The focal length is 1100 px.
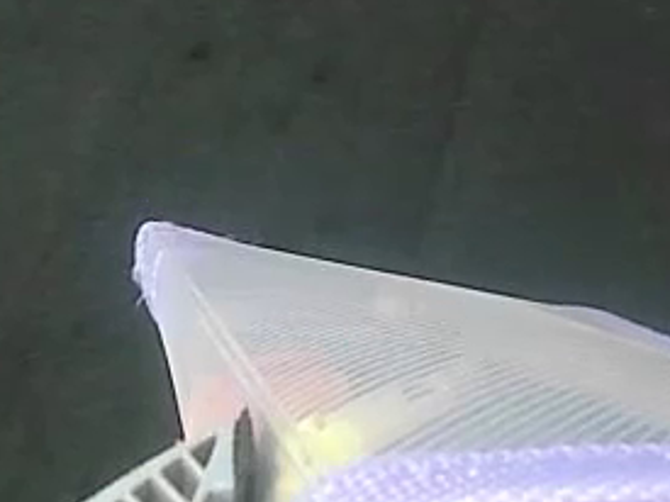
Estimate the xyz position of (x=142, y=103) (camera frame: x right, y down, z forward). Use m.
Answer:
(-0.066, -0.051, 0.383)

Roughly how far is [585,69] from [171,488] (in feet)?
0.98

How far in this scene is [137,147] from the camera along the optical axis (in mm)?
376

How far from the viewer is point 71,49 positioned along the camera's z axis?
1.288 feet

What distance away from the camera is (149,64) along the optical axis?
1.277 feet

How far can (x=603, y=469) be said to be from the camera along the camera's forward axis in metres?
0.11

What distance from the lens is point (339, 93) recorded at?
38.2 centimetres

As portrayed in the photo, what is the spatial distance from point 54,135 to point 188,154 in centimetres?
4.6

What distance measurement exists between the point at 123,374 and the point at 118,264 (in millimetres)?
38

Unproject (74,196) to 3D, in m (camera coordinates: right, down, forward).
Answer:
(-0.086, -0.018, 0.369)

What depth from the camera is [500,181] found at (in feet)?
1.20

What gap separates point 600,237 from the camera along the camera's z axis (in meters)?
0.36

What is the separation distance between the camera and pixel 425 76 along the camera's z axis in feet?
1.26

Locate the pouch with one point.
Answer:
[583,403]

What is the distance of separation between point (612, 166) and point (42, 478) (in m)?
0.21
